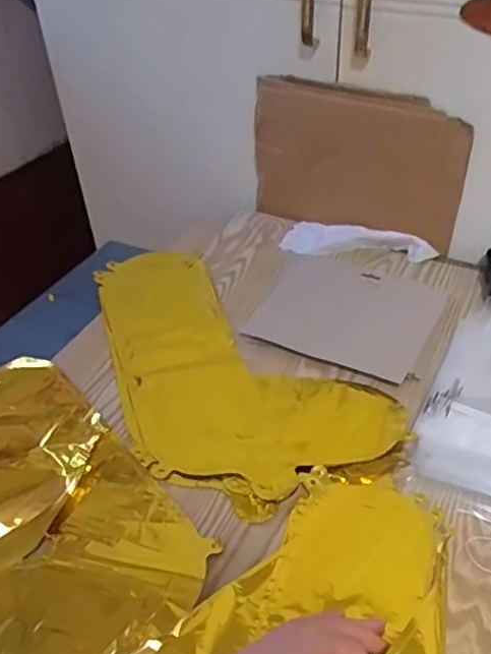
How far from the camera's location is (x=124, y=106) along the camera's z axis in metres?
1.134

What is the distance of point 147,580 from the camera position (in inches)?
17.54

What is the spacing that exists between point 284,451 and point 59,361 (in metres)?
0.282

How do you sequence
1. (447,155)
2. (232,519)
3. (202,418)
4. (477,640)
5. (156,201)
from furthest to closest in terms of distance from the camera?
(156,201) → (447,155) → (202,418) → (232,519) → (477,640)

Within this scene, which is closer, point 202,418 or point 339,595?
point 339,595

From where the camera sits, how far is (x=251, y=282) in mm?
788

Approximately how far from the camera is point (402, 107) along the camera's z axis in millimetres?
777

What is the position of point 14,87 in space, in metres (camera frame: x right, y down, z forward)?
(-0.423, -0.429, 1.242)

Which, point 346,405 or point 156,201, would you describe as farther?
point 156,201

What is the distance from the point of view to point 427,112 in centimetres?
75.9

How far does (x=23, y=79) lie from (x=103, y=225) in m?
0.327

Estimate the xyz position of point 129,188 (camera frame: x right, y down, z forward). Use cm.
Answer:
(-21.5, -25.1, 121.6)

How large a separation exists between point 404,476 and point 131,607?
0.851 feet

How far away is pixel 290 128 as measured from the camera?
0.869m

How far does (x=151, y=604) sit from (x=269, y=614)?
0.292ft

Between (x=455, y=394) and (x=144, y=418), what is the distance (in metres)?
0.311

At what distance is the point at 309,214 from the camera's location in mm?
927

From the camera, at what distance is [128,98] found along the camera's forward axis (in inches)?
44.71

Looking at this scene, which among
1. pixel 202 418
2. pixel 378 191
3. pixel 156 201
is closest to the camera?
pixel 202 418

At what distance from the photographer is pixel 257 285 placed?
77.9 centimetres

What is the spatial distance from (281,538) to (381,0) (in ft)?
1.944

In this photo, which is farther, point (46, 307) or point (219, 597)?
point (46, 307)

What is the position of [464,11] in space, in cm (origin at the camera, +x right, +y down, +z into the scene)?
(23.6, -33.0, 70.0)
